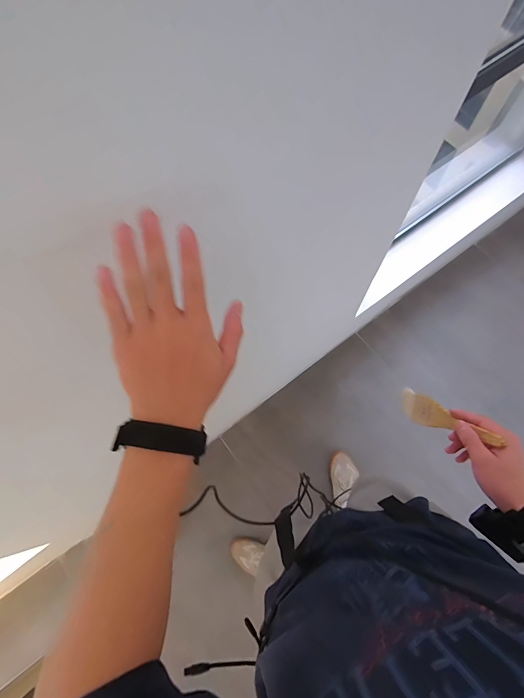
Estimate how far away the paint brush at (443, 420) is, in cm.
55.0
